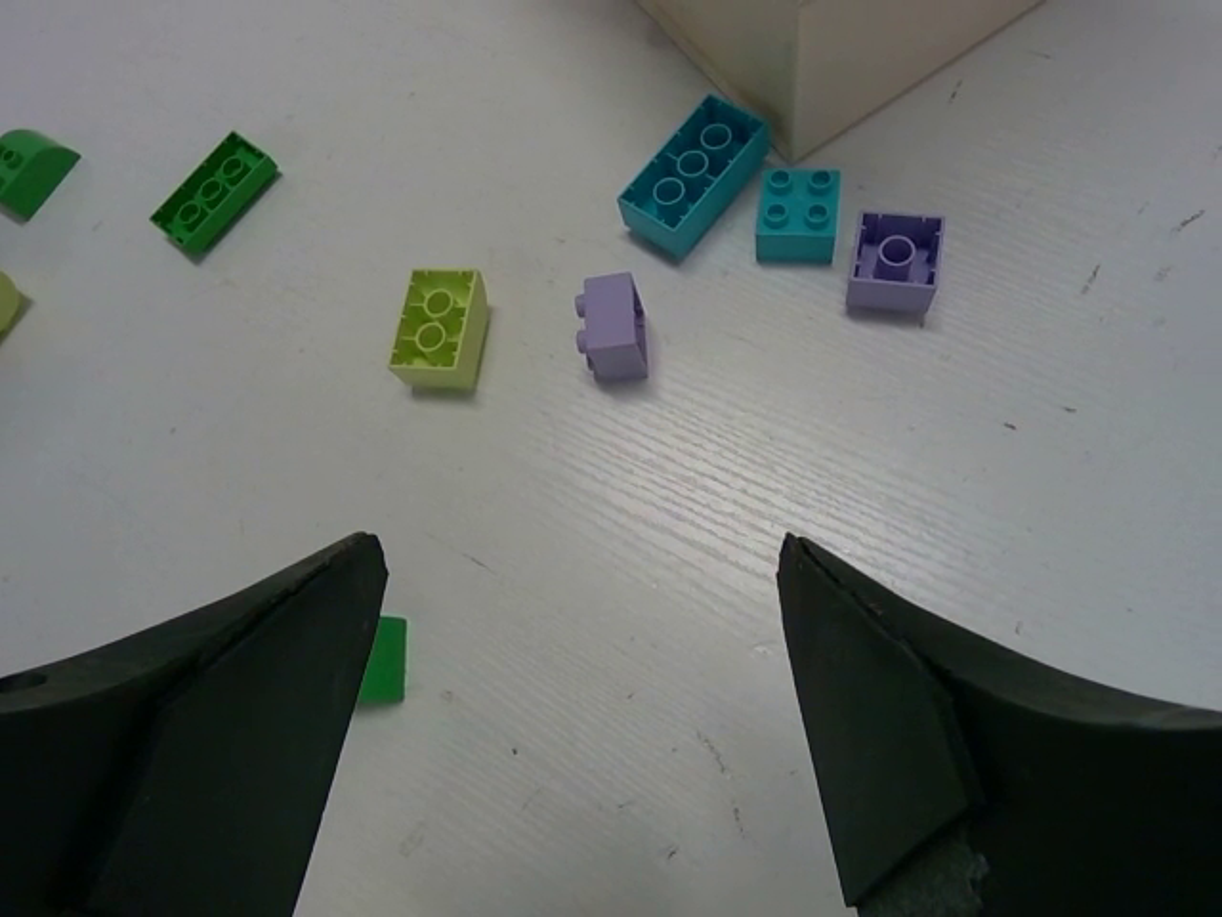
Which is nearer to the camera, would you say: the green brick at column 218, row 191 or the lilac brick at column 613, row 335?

Measured from the camera, the closer of the green brick at column 218, row 191 and the lilac brick at column 613, row 335 is the lilac brick.

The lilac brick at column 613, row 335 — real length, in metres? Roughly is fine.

The true length of the lilac brick at column 613, row 335, not its pixel size, is 0.04 m.

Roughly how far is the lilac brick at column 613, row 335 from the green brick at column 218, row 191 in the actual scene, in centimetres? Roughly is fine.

The 3D distance between the lilac brick at column 613, row 335 and the green brick at column 218, row 191 comes to 24 cm.

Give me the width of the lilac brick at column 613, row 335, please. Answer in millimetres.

The width across the lilac brick at column 613, row 335 works out to 24 mm.

